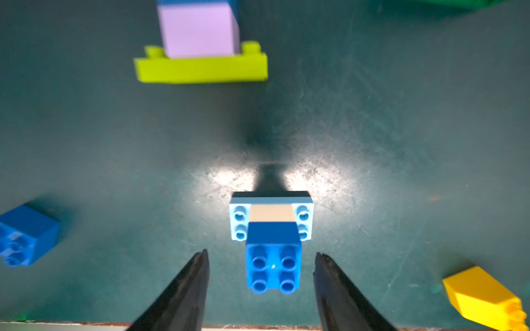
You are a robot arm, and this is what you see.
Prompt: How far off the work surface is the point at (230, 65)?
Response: Its height is 2.9 cm.

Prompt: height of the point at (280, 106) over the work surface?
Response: Its height is 0.0 cm.

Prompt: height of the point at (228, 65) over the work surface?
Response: Its height is 2.9 cm.

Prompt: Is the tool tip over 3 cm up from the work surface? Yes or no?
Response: Yes.

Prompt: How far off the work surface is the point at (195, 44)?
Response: Its height is 3.2 cm.

